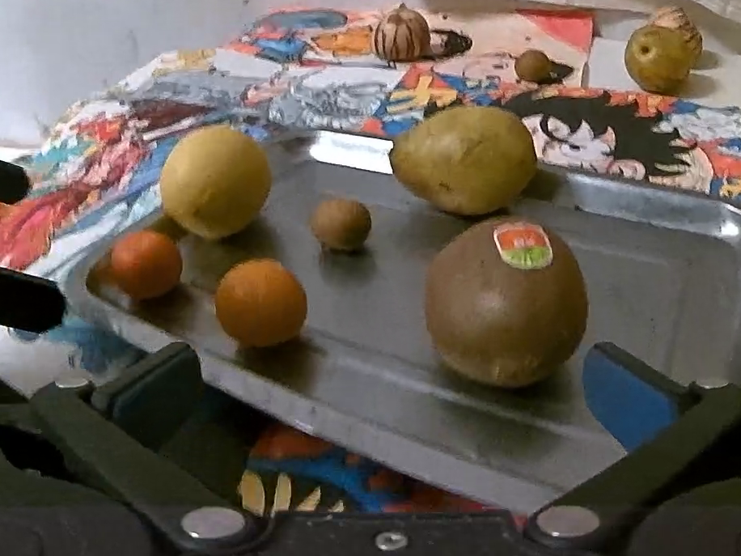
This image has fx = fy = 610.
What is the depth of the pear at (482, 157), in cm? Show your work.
Real span ≈ 6.9 cm
Opposite edges: (397, 179), (533, 145)
Apparent span = √((533 − 397)² + (179 − 145)²) = 140 px
Depth = focal length × real span ÷ apparent span = 610 × 6.9 ÷ 140 = 30.1 cm
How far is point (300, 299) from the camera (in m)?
0.228
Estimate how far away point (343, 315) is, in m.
0.253
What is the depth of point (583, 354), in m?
0.217
